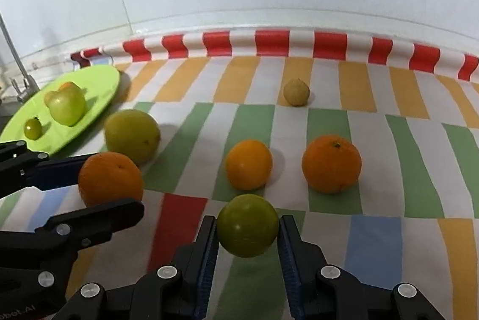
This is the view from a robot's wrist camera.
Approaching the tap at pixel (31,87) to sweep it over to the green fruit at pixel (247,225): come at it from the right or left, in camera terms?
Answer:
left
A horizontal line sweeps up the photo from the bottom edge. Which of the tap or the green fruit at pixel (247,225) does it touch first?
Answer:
the green fruit
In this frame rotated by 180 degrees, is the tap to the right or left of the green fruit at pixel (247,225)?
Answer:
right
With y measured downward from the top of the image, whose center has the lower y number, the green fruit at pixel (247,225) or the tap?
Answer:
the tap
